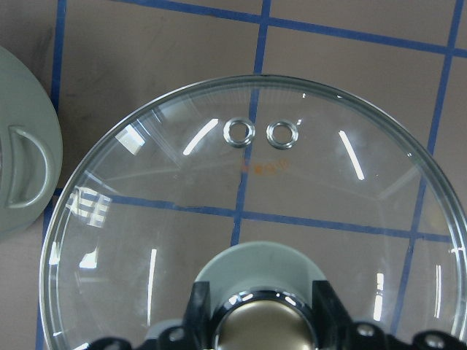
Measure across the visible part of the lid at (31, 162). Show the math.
True span ≈ 16.1 cm
Opposite edges: (31, 72), (31, 222)
Span in pixels = 222 - 72 = 150 px
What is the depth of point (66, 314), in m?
0.201
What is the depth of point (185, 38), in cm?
39.9
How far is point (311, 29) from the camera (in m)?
0.404
